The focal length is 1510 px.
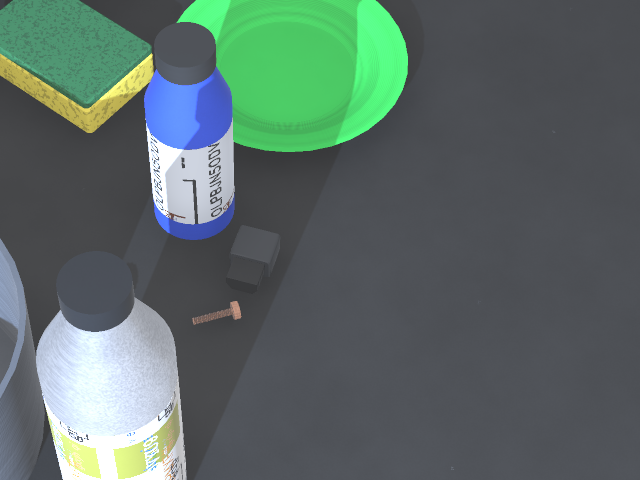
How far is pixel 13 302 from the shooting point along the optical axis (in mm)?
737

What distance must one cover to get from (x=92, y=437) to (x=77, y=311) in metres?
0.08

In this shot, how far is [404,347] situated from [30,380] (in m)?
0.20

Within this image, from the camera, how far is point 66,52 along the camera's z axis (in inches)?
34.22

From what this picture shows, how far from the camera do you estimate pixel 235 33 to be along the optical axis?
914 mm

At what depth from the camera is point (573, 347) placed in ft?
2.62

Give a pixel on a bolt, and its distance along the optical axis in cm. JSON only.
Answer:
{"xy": [219, 314], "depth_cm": 79.8}

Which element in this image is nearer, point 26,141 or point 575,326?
point 575,326

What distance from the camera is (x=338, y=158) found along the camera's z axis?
0.87 meters

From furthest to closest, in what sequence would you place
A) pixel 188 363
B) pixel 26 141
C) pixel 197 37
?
pixel 26 141, pixel 188 363, pixel 197 37

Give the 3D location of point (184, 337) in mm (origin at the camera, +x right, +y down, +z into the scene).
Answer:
(-71, 51, 796)

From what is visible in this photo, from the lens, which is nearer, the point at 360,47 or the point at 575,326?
the point at 575,326

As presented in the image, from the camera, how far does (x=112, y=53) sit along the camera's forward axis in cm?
87.0

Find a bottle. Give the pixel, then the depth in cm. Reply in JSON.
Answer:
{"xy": [110, 378], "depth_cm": 61.6}

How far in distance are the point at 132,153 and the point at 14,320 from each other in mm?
148

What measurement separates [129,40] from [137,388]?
1.020 feet

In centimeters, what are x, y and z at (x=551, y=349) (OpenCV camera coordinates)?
(12.3, 5.8, 79.9)

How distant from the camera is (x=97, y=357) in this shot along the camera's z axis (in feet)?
2.00

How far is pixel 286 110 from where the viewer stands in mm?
882
